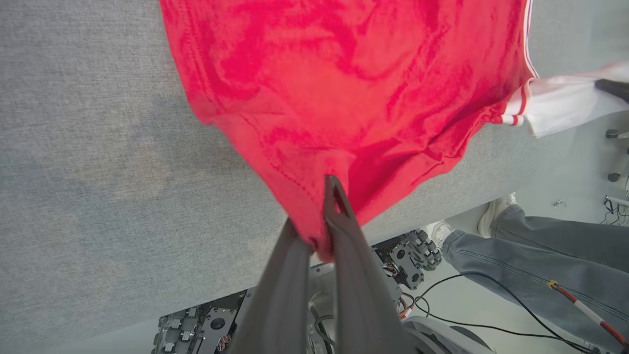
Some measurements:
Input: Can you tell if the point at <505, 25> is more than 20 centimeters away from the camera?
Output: Yes.
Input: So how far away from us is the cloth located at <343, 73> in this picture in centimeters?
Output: Approximately 19.7 centimeters.
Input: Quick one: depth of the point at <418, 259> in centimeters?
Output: Approximately 61.2 centimeters.
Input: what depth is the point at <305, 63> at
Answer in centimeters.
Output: Approximately 18.2 centimeters.
